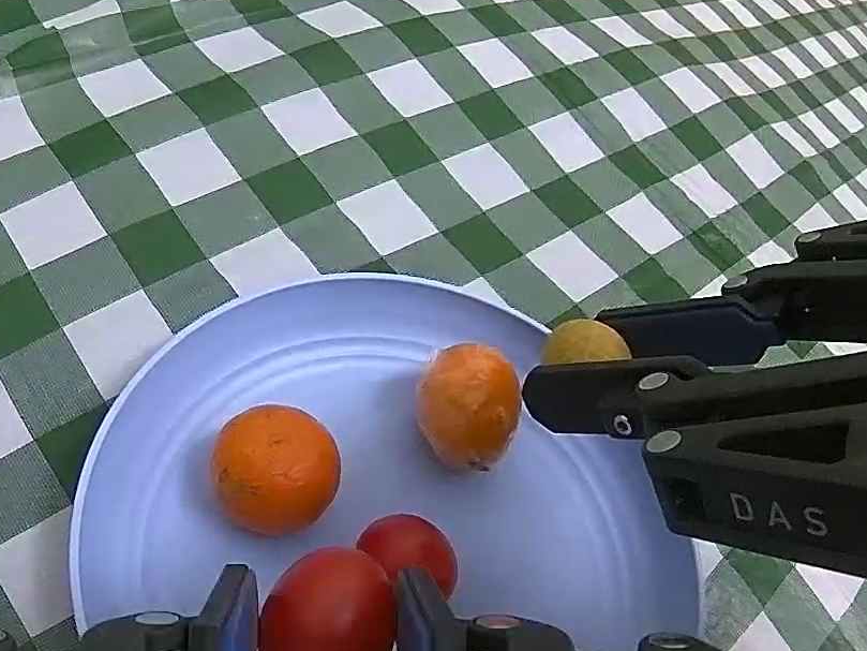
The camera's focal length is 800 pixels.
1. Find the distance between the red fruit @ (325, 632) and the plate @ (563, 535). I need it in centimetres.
14.9
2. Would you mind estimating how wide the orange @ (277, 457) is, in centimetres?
3.9
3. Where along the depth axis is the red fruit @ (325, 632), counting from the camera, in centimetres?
14.3
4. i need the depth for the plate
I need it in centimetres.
26.7
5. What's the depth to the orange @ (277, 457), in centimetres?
23.1
